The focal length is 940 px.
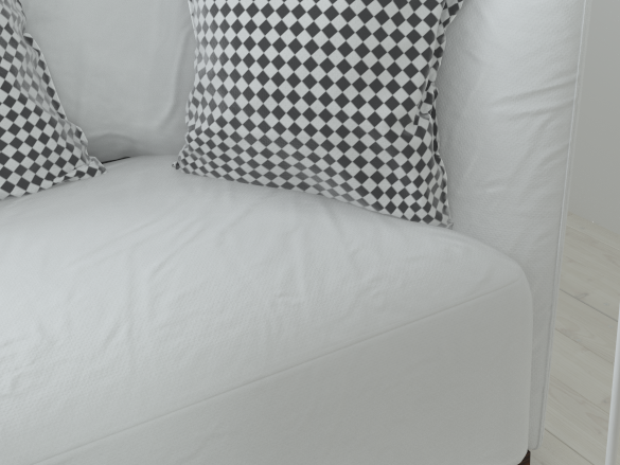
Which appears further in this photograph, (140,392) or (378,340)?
(378,340)

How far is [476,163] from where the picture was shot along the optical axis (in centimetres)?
123

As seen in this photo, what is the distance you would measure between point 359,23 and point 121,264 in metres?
0.42

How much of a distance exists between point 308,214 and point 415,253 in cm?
15

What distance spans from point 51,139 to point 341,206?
42cm

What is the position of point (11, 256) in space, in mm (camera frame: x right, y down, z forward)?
(-358, 30, 1133)

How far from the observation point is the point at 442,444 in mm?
1227

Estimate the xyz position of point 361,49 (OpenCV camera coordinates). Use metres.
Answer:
(0.06, -0.23, 1.18)

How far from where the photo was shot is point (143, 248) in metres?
1.14

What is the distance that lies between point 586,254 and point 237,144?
1029mm

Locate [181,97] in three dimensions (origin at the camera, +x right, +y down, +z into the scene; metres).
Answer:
(-0.19, -0.20, 1.42)

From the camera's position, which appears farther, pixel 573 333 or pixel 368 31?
pixel 573 333

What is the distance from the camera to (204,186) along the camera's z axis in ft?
4.31

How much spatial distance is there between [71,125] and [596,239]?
4.02 feet

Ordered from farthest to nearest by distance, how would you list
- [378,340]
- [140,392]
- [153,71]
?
[153,71]
[378,340]
[140,392]

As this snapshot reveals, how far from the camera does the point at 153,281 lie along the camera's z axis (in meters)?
1.09

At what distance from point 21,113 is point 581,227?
4.38 ft

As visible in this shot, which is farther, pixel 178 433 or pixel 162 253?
pixel 162 253

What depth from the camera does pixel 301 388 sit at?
1075 mm

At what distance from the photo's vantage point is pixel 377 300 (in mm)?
1126

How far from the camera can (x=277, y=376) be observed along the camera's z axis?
1057mm

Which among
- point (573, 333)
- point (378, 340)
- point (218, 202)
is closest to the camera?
point (378, 340)

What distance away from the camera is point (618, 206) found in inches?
81.8
